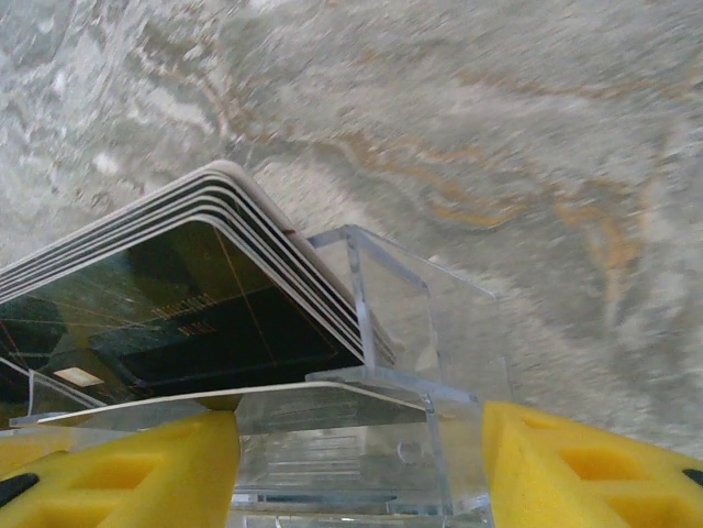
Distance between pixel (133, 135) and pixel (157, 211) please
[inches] 9.6 inches
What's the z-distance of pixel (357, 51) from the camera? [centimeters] 19.1 centimeters
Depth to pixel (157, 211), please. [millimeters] 66 millimeters
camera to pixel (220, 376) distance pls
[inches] 3.8 inches
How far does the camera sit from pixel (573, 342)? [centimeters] 13.4 centimeters
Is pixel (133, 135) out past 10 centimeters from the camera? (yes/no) yes
